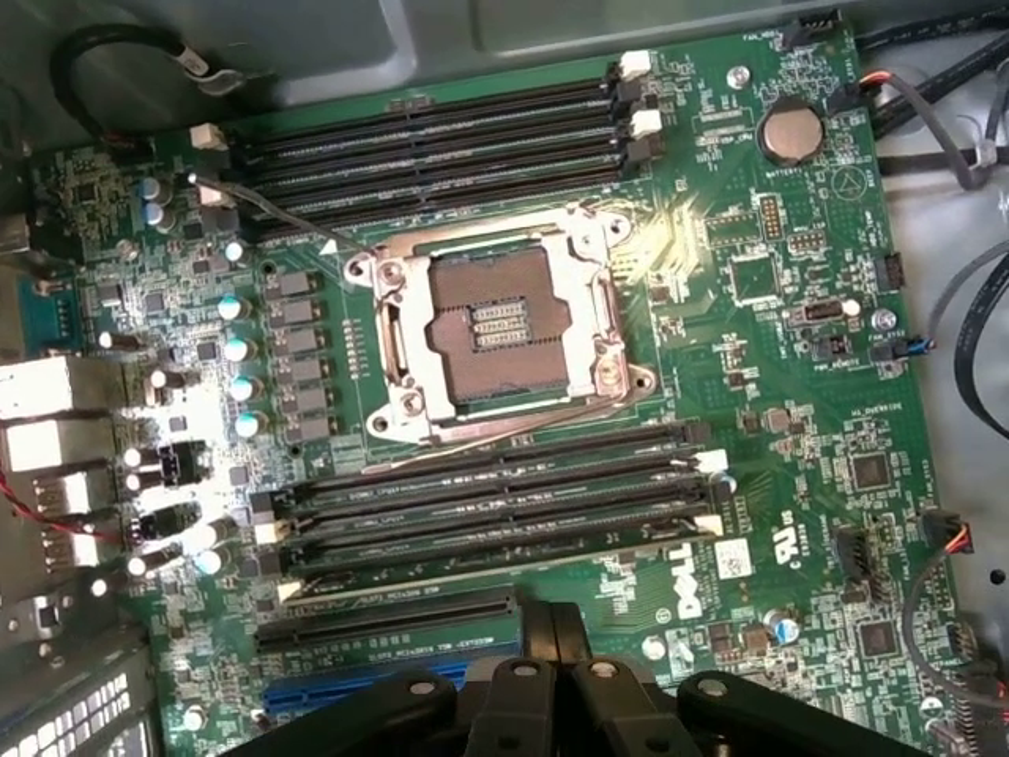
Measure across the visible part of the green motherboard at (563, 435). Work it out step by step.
Real span ≈ 28.4 cm
Edges: (132, 504), (915, 379)
Apparent span = sqrt((915 - 132)^2 + (504 - 379)^2) = 793 px
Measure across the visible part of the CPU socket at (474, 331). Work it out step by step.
Real span ≈ 8.3 cm
Edges: (382, 347), (615, 309)
Apparent span = sqrt((615 - 382)^2 + (347 - 309)^2) = 236 px
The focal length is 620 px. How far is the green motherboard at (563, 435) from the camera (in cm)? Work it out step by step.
Depth = focal length * real span / apparent span = 620 * 28.4 / 793 = 22.2 cm
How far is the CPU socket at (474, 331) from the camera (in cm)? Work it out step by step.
Depth = focal length * real span / apparent span = 620 * 8.3 / 236 = 21.8 cm
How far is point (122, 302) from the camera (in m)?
0.226
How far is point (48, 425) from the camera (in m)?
0.197
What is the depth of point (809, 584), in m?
0.217
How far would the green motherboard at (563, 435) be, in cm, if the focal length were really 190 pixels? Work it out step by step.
Depth = focal length * real span / apparent span = 190 * 28.4 / 793 = 6.8 cm
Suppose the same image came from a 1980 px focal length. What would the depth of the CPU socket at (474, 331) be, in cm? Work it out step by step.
Depth = focal length * real span / apparent span = 1980 * 8.3 / 236 = 69.6 cm
